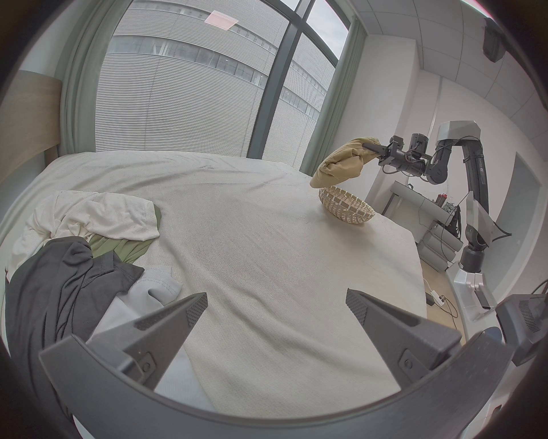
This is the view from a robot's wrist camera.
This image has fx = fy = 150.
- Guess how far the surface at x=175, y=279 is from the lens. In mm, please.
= 184
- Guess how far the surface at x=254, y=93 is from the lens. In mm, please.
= 1100
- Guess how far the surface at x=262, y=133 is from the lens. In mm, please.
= 1288
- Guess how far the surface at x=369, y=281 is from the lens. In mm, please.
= 301
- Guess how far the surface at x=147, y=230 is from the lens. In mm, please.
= 225
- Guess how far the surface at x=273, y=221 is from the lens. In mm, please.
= 411
